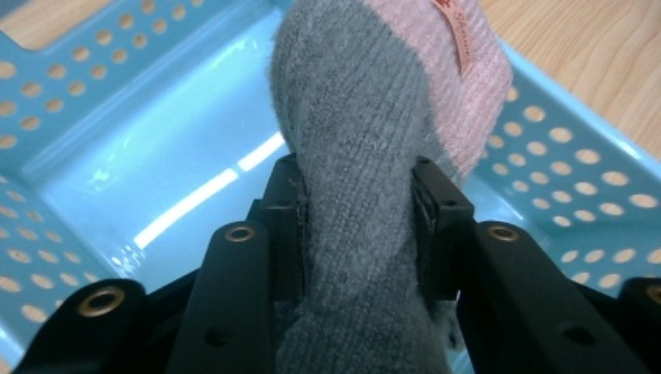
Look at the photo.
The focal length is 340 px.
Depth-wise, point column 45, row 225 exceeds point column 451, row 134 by 6.1 cm.
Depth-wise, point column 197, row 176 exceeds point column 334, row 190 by 11.8 cm.
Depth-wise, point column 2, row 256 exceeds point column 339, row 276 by 4.9 cm.
